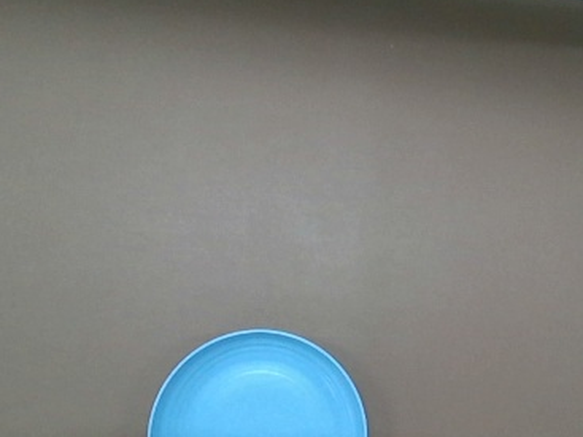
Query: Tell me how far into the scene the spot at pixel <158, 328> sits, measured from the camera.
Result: ~58.3 cm
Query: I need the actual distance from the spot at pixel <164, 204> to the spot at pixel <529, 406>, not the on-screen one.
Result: ~40.7 cm
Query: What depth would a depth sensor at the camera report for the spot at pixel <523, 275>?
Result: ~59.9 cm
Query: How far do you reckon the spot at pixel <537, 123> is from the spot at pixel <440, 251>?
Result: ~17.0 cm
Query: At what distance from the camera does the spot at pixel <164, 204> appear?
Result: ~60.2 cm
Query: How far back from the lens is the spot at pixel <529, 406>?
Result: ~57.8 cm
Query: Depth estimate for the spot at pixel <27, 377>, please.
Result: ~57.4 cm
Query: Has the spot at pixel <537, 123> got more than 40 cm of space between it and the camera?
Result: Yes
